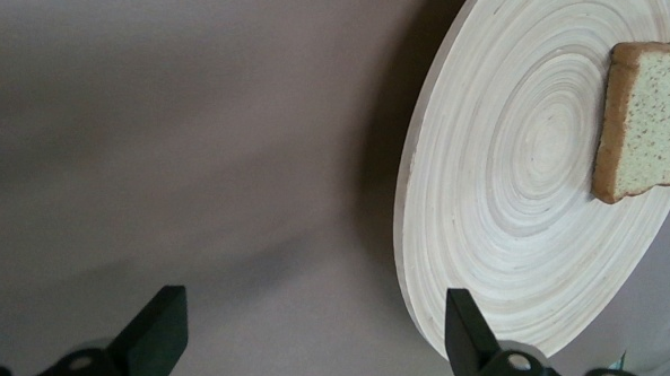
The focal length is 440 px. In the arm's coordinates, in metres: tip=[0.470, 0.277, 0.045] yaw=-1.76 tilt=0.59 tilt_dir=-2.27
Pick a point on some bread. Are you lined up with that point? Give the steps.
Bread: at (653, 121)
Spot straight below the gripper: (269, 232)
Gap right in the image: about 0.271 m
Gap up in the image: about 0.013 m
Image right, in the arm's axes = (cos(yaw), sin(yaw)) = (cos(-1.76), sin(-1.76)) = (-0.188, -0.982)
Image up, in the arm's axes = (-sin(yaw), cos(yaw)) = (0.982, -0.188)
Move = gap right * image right + gap up * image up = 0.271 * (-0.188, -0.982) + 0.013 * (0.982, -0.188) = (-0.038, -0.269) m
Target = tip + move = (0.470, 0.277) + (-0.038, -0.269) = (0.432, 0.008) m
Length of the move = sqrt((-0.038)^2 + (-0.269)^2) = 0.272 m
Lined up (within 0.02 m)? 0.272 >= 0.02, so no
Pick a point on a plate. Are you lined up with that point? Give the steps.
Plate: at (512, 194)
Spot straight below the gripper: (269, 232)
Gap right in the image: about 0.161 m
Gap up in the image: about -0.024 m, ignoring height (the point only appears above the landing spot because of the viewpoint)
Image right, in the arm's axes = (cos(yaw), sin(yaw)) = (cos(-1.76), sin(-1.76)) = (-0.188, -0.982)
Image up, in the arm's axes = (-sin(yaw), cos(yaw)) = (0.982, -0.188)
Move = gap right * image right + gap up * image up = 0.161 * (-0.188, -0.982) + (-0.024) * (0.982, -0.188) = (-0.054, -0.154) m
Target = tip + move = (0.470, 0.277) + (-0.054, -0.154) = (0.416, 0.123) m
Length of the move = sqrt((-0.054)^2 + (-0.154)^2) = 0.163 m
Lined up (within 0.02 m)? 0.163 >= 0.02, so no
